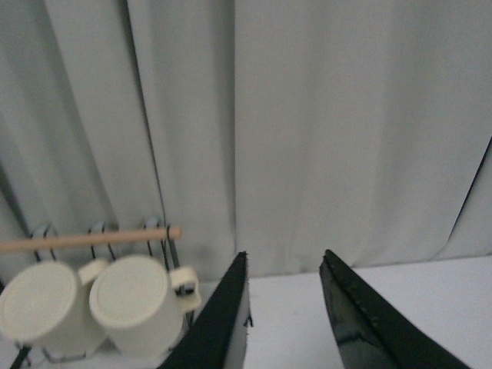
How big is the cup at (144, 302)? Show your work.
Physical span: about 9.7 cm
Opposite edges: (101, 273), (181, 327)
Span in the image = sqrt((181 - 101)^2 + (327 - 273)^2) = 97 px
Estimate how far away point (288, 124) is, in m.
0.343
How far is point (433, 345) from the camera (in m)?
0.061
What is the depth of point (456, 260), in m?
0.443
